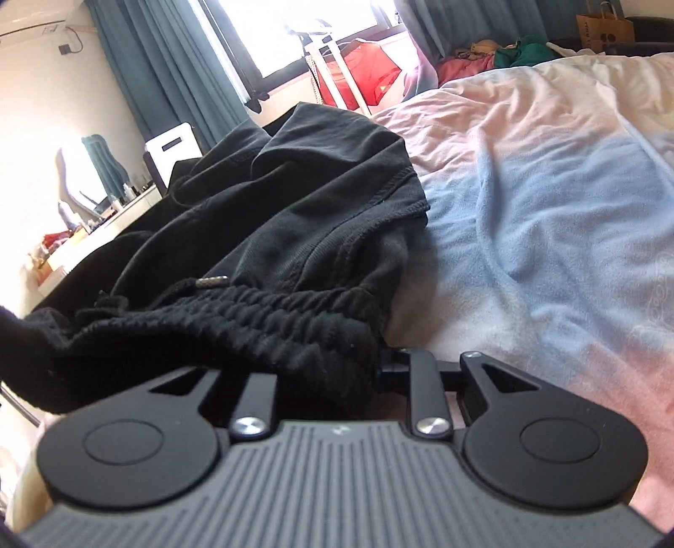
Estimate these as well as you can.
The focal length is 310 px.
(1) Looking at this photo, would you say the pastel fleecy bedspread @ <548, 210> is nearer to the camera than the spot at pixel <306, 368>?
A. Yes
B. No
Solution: B. No
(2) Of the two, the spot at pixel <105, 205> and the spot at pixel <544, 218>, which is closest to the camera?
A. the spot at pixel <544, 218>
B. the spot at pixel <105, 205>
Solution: A. the spot at pixel <544, 218>
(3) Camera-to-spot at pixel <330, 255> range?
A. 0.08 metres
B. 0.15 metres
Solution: B. 0.15 metres
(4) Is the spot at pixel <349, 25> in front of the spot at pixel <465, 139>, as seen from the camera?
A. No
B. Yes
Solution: A. No
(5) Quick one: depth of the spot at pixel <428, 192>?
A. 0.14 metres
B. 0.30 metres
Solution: B. 0.30 metres
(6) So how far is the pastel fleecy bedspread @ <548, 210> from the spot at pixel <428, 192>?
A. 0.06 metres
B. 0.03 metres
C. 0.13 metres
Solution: C. 0.13 metres
